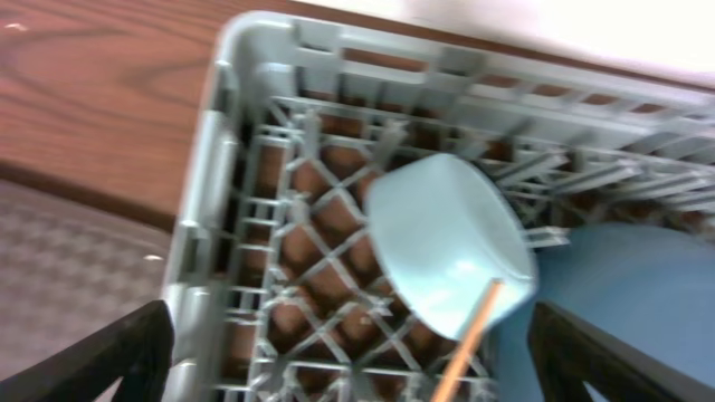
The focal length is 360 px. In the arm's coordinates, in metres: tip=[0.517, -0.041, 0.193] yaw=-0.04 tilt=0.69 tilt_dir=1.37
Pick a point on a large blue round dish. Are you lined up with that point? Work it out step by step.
Large blue round dish: at (629, 277)
Spot straight below the gripper: (323, 304)
Gap right in the image ≈ 0.175 m
Gap up in the image ≈ 0.019 m
Image right, in the arm's axes = (cos(yaw), sin(yaw)) = (cos(-0.04), sin(-0.04)) = (0.999, -0.040)
Image up, in the arm's axes = (-sin(yaw), cos(yaw)) = (0.040, 0.999)
Move = gap right × image right + gap up × image up = 0.175 × (0.999, -0.040) + 0.019 × (0.040, 0.999) = (0.176, 0.012) m
Target = tip + move = (0.517, -0.041) + (0.176, 0.012) = (0.693, -0.029) m
Distance to move = √(0.176² + 0.012²) = 0.176 m
Lined up (within 0.02 m)? 0.176 ≥ 0.02, so no
